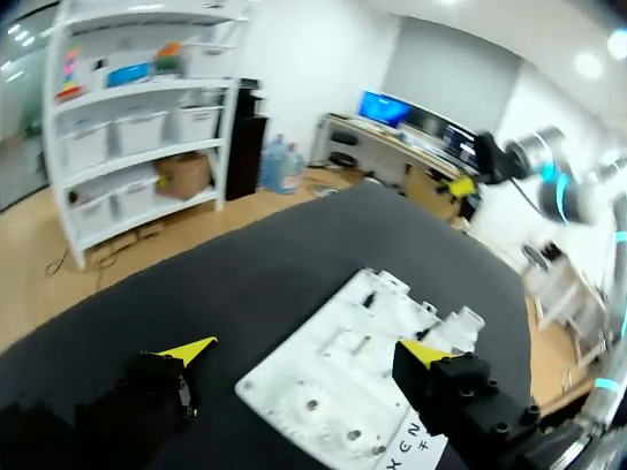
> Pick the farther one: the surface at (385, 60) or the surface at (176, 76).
surface at (385, 60)
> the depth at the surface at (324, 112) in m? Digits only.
2.49
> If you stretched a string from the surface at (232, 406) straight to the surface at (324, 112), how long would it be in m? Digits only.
2.79
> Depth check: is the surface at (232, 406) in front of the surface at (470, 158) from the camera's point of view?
Yes
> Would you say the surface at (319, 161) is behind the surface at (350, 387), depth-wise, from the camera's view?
Yes
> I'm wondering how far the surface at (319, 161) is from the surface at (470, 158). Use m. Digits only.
1.84
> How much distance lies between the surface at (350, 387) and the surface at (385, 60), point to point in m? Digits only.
3.57
